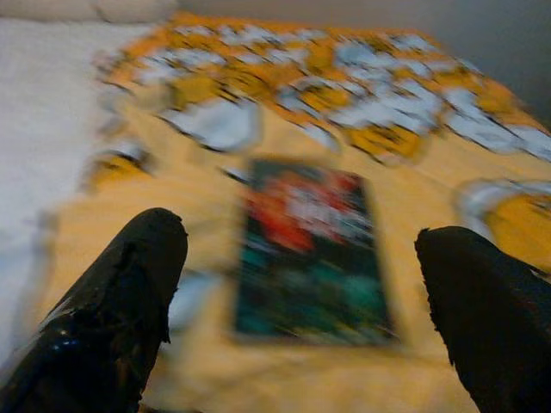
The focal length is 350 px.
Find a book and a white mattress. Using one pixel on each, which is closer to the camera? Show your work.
Book: at (311, 288), depth ≈ 29.4 cm
White mattress: at (40, 167), depth ≈ 46.3 cm
Comparison: 29.4 < 46.3
Answer: book
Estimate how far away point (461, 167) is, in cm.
45.3
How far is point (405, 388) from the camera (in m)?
0.259
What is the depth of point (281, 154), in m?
0.416
